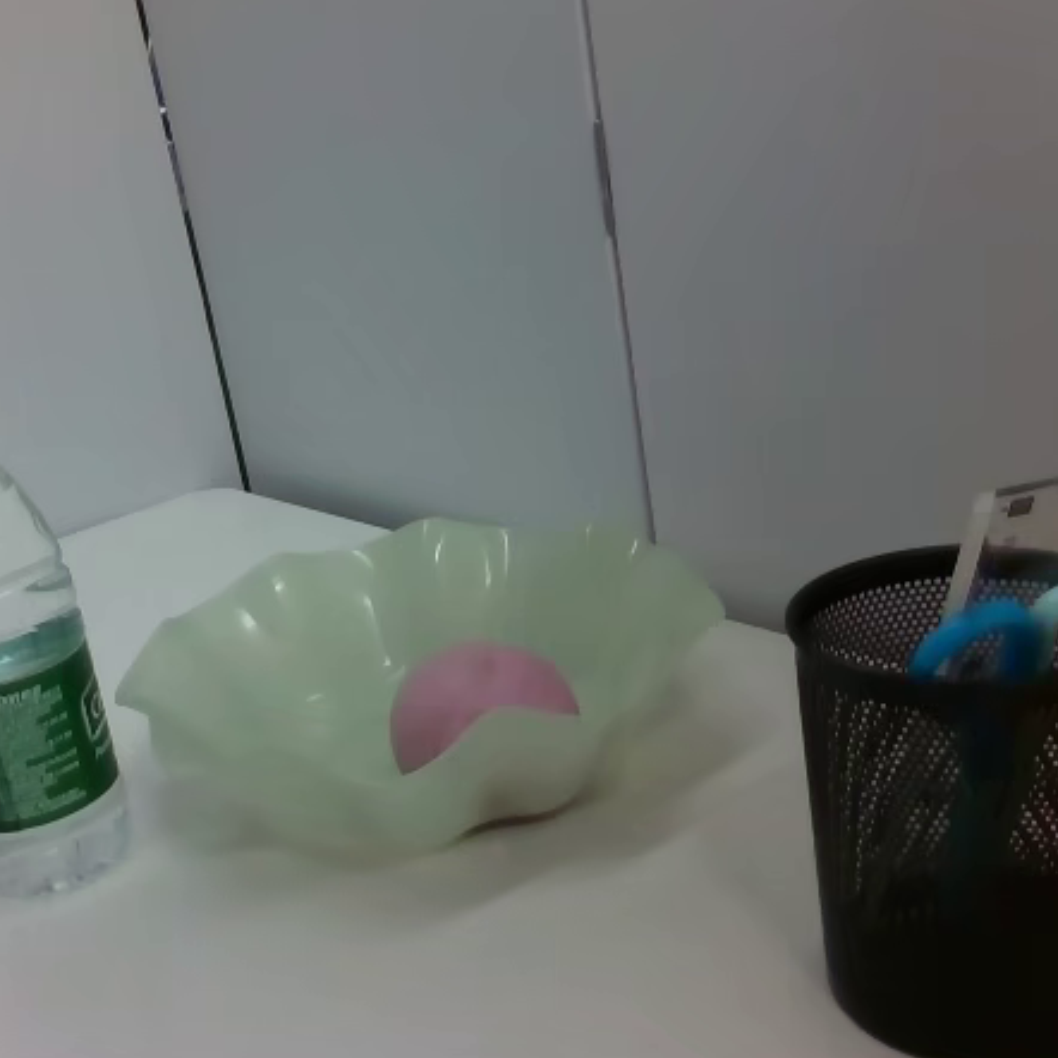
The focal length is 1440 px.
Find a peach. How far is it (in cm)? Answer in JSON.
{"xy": [484, 700], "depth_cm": 47.6}
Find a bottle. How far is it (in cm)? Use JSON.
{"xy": [3, 647], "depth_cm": 48.1}
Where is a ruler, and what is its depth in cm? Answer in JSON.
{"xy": [1028, 525], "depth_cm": 30.2}
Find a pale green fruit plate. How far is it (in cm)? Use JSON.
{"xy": [278, 678], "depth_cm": 58.9}
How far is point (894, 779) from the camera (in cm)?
33.1
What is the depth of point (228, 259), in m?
0.914
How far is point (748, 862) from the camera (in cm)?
44.5
